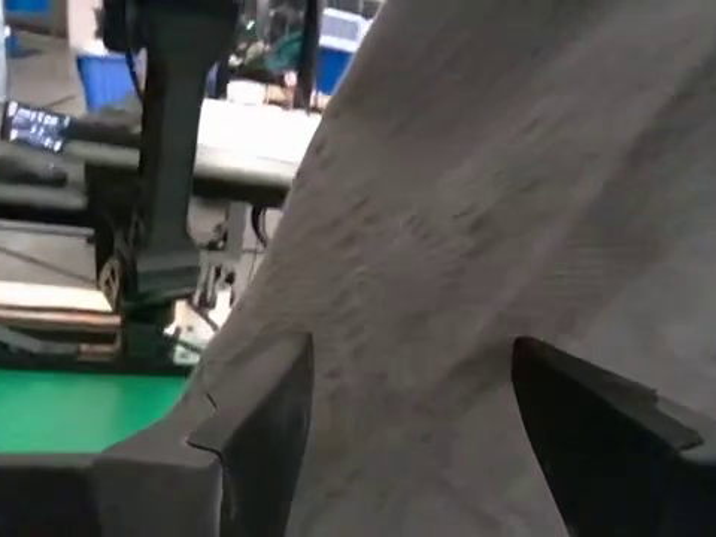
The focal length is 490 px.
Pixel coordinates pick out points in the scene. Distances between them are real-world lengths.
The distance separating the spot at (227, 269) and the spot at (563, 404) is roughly 708 millimeters.
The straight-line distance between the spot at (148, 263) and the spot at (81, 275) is 326 millimeters.
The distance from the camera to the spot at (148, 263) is 487 millimeters.
